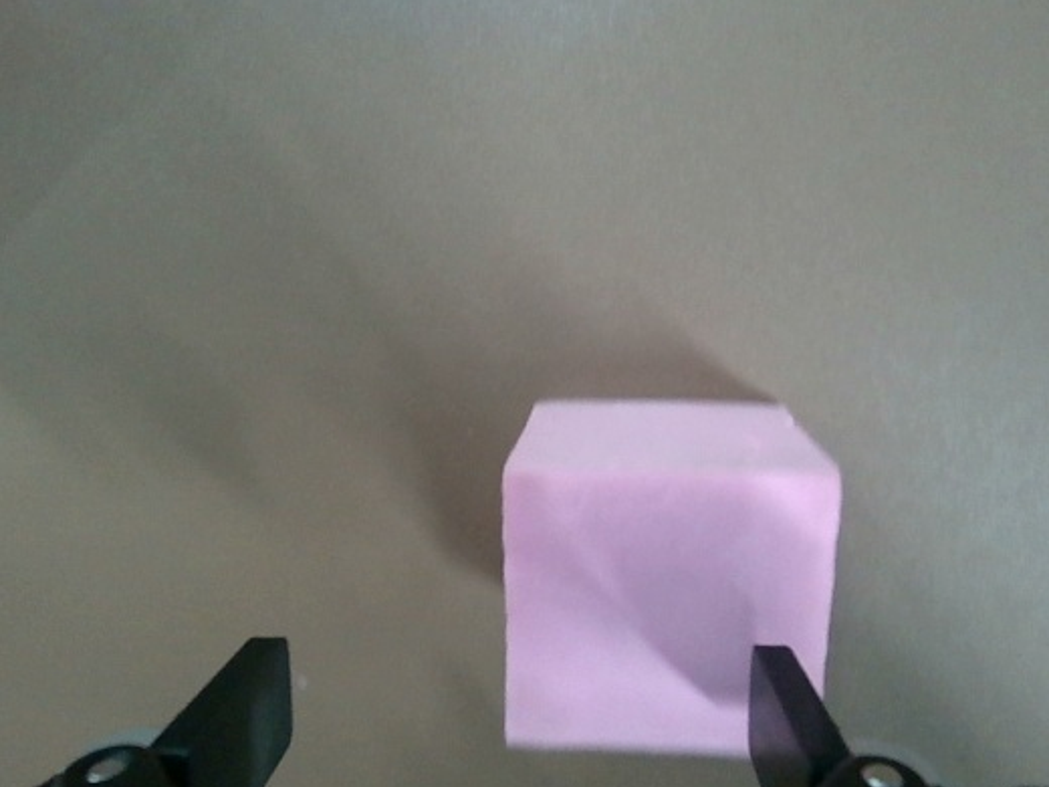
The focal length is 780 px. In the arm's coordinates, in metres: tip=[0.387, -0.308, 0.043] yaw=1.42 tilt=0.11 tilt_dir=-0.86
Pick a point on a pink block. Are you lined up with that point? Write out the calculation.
Pink block: at (670, 572)
Going straight down, the gripper lands at: (522, 683)
Gap right in the image ≈ 0.031 m
Gap up in the image ≈ 0.029 m
Image right, in the arm's axes = (cos(yaw), sin(yaw)) = (cos(1.42), sin(1.42)) = (0.150, 0.989)
Image up, in the arm's axes = (-sin(yaw), cos(yaw)) = (-0.989, 0.150)
Move = gap right × image right + gap up × image up = 0.031 × (0.150, 0.989) + 0.029 × (-0.989, 0.150) = (-0.024, 0.035) m
New position = tip + move = (0.387, -0.308) + (-0.024, 0.035) = (0.363, -0.273) m
Length of the move = √((-0.024)² + 0.035²) = 0.042 m
Lined up (within 0.02 m)? 0.042 ≥ 0.02, so no
